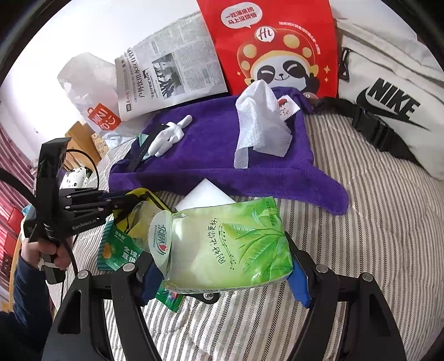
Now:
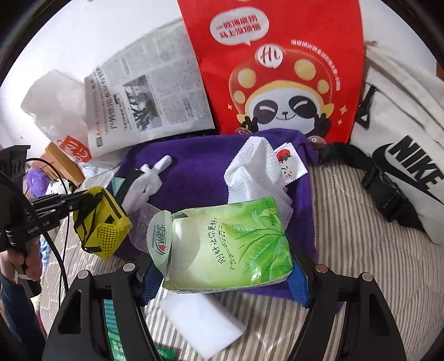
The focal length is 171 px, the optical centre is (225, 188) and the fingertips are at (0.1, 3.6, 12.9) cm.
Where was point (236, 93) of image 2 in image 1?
[242, 63]
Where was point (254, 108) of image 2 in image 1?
[257, 73]
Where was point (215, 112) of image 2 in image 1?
[227, 79]
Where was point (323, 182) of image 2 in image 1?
[317, 123]
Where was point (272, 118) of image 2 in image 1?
[271, 79]
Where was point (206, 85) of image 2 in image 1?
[220, 59]
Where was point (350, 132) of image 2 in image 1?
[337, 88]
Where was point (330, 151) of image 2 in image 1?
[321, 101]
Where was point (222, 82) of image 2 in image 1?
[232, 55]
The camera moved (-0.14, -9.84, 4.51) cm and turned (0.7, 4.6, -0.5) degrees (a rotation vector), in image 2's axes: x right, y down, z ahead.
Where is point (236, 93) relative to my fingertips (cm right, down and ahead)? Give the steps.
Same point in image 1: (242, 63)
Lens distortion: too large to triangulate
Depth ~ 21.9 cm
Right of the camera ~ 1.5 cm
Down from the camera ~ -13.6 cm
From the fingertips = (right, down, depth) - fingertips = (1.5, -13.6, 21.9) - (0.1, 3.6, 12.9) = (1.4, -17.2, 9.0) cm
Between the fingers? no
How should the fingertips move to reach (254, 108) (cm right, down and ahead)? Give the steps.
Same point in image 1: (257, 73)
Lens distortion: too large to triangulate
Depth ~ 22.8 cm
Right of the camera ~ 4.2 cm
Down from the camera ~ -11.6 cm
From the fingertips = (right, down, depth) - fingertips = (4.2, -11.6, 22.8) - (0.1, 3.6, 12.9) = (4.1, -15.2, 9.9) cm
Between the fingers? no
